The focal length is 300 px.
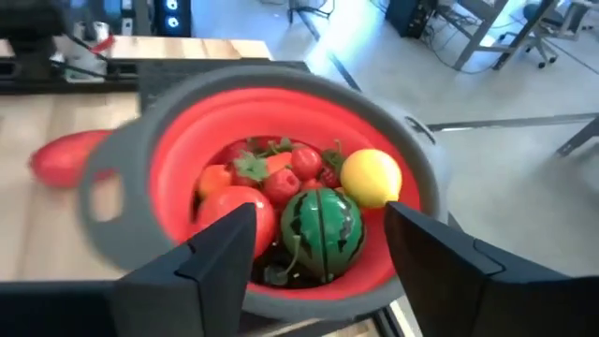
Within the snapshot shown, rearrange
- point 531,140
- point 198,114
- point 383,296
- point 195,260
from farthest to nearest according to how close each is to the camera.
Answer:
point 531,140 → point 198,114 → point 383,296 → point 195,260

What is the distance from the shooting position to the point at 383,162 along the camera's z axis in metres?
0.219

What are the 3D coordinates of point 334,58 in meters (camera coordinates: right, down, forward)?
(0.298, -0.875, 2.442)

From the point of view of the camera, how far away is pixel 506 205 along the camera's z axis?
1756 mm

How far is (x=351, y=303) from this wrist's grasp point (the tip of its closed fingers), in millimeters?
55

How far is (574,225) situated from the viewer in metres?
1.771

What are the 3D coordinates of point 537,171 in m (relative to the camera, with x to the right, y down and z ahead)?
(1.627, 0.030, 2.038)

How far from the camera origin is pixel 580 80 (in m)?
3.347

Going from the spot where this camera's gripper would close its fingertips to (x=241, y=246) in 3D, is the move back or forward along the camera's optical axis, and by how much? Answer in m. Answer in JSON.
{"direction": "back", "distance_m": 0.024}

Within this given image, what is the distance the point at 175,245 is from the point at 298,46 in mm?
2512

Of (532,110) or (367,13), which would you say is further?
(367,13)

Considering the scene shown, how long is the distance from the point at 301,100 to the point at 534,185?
2.260m

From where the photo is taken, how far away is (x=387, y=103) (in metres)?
0.263

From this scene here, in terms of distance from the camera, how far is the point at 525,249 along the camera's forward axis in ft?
5.142

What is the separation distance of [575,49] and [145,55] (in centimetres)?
524.8

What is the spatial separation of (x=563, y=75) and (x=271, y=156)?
438.6 centimetres

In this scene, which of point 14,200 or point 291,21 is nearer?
point 14,200

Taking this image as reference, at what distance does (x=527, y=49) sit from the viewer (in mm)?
3544

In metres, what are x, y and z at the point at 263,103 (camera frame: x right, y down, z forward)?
(-0.029, -0.055, 0.260)

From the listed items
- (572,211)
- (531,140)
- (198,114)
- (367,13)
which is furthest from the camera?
(367,13)

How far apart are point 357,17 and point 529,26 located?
5.257 ft

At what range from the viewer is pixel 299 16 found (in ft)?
9.218

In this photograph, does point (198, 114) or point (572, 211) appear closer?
point (198, 114)

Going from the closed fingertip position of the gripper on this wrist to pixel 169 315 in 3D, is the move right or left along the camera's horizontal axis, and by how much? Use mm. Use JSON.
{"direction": "left", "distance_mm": 31}

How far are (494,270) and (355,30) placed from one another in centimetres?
315.1

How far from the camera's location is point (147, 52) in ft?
1.918

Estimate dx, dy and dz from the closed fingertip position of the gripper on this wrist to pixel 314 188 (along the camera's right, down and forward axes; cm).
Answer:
(0.2, -0.3, 11.6)
